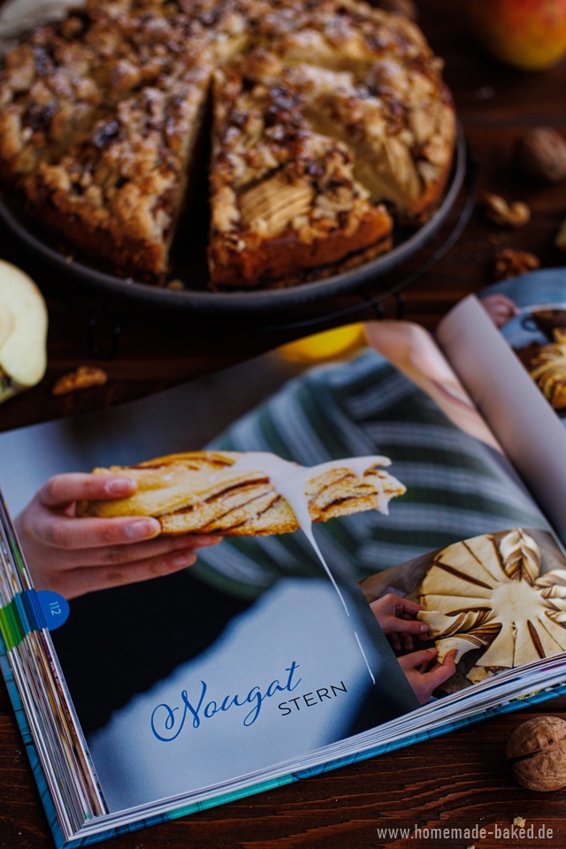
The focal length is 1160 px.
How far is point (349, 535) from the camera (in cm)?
45.6
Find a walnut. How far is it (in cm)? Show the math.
Location: (80, 380)
Edge pixels: (52, 388), (105, 372)
Size in pixels = √((105 − 52)² + (388 − 372)²) = 55 px
Real size ≈ 2.5 cm
Depth = focal length × real size / size in pixels = 1160 × 2.5 / 55 = 52.7 cm
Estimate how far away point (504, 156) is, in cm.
65.2
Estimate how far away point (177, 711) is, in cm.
41.5
